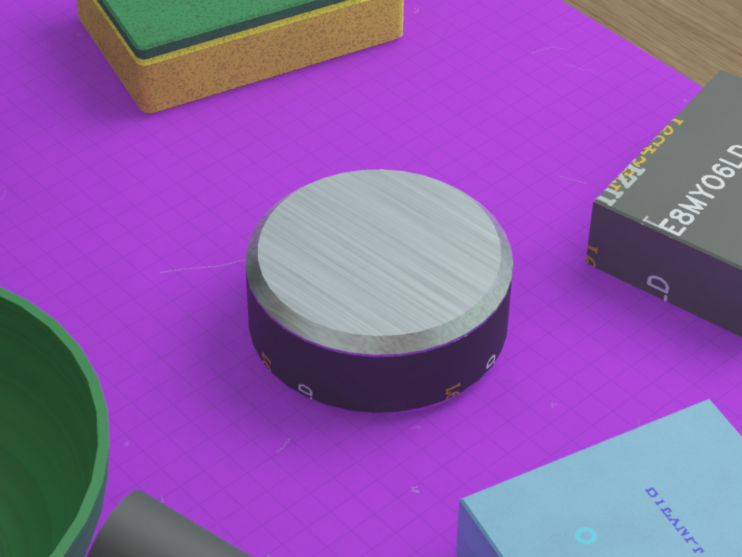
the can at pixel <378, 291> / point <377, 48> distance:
18 centimeters.
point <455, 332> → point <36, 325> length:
13 centimeters.
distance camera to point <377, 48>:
71 centimeters.
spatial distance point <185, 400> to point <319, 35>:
18 centimeters.
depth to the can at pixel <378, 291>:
56 centimeters.
